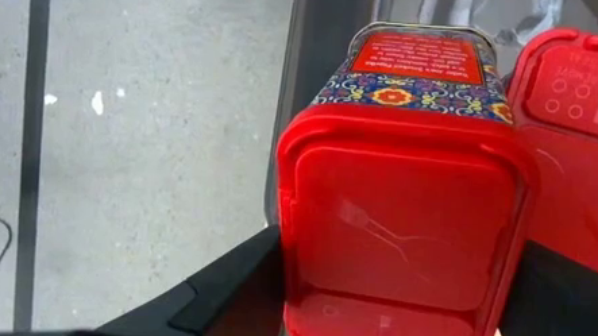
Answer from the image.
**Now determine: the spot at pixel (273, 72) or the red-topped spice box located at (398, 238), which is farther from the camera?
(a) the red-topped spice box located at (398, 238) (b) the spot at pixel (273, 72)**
b

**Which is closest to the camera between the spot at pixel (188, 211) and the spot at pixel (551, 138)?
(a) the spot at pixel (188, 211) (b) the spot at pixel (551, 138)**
b

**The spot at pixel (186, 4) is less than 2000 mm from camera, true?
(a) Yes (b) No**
a

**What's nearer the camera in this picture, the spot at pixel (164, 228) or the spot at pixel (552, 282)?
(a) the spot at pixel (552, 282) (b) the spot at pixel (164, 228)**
a

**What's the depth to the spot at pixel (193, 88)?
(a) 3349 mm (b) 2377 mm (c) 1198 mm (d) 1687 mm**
c

